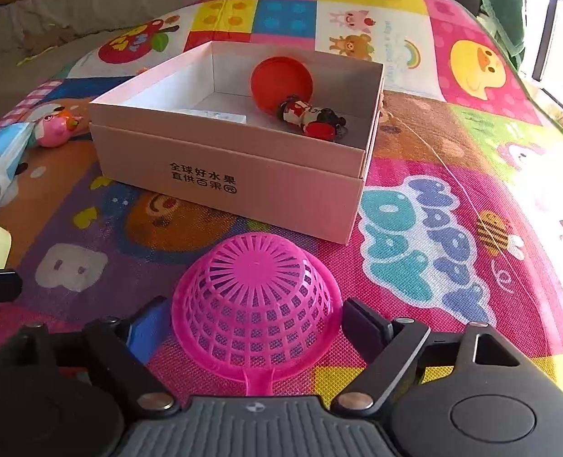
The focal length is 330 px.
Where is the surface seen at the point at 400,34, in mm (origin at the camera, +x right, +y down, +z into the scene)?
(202, -314, 466)

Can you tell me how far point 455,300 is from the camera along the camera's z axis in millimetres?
188

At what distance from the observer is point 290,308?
0.127m

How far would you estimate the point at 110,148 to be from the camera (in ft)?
0.742

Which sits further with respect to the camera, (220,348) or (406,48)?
(406,48)

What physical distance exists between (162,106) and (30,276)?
0.198m

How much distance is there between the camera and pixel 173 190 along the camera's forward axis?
0.760 feet

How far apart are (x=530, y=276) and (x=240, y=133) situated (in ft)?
0.751

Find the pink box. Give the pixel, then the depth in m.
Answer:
(252, 182), 0.203 m

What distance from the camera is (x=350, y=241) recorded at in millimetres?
219

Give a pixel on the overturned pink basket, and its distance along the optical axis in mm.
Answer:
(256,314), 125 mm

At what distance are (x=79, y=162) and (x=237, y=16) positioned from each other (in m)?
0.367

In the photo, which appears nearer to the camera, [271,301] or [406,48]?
[271,301]

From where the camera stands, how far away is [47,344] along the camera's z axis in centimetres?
6.5

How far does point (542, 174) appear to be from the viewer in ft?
1.060

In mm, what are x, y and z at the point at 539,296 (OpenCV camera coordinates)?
(187, 49, 188)

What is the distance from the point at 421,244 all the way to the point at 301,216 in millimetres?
87

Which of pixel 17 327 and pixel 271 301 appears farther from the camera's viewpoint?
pixel 17 327

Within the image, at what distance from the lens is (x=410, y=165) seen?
0.956 ft

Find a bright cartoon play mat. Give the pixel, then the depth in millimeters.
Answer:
[456, 205], 253 millimeters
